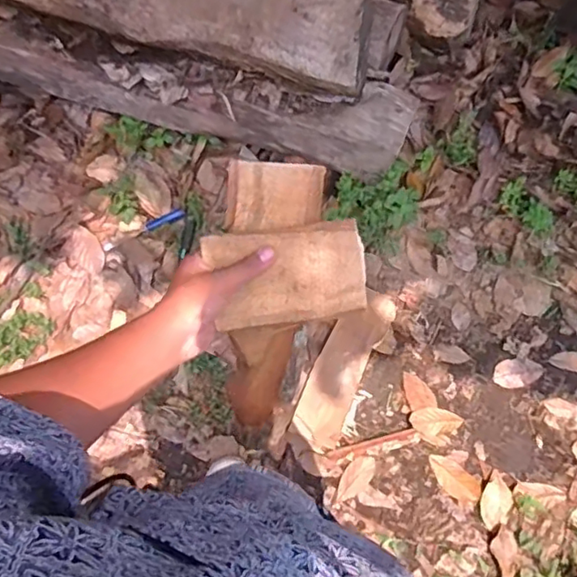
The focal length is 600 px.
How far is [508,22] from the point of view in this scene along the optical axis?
65.83 inches

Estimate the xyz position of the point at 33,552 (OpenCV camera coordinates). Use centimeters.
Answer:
(-8.9, 9.3, 21.1)

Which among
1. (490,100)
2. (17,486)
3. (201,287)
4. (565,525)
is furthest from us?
(490,100)

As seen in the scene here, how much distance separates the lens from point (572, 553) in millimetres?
1326

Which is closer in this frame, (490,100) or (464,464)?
(464,464)

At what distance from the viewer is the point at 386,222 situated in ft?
4.751

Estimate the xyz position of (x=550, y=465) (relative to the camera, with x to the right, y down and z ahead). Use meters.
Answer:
(0.621, 0.419, 1.403)

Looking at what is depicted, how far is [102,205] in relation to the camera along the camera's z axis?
1.570 m

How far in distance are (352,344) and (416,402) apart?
0.208m

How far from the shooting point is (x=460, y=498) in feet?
4.517

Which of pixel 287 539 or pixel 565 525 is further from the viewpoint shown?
pixel 565 525

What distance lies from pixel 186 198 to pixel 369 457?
2.621 feet

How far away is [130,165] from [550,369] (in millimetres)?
1191

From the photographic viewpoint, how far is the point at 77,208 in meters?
1.574

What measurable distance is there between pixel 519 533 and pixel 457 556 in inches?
5.91

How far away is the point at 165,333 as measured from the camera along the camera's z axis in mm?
541

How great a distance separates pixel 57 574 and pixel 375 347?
1294mm

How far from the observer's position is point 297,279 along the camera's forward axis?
607 millimetres

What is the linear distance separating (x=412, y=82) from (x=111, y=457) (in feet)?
3.965

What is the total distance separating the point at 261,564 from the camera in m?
0.293

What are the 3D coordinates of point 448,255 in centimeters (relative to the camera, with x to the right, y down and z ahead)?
(41.4, -8.4, 153.1)

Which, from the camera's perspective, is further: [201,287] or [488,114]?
[488,114]

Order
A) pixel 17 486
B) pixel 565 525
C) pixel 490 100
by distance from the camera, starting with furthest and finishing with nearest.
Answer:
pixel 490 100, pixel 565 525, pixel 17 486
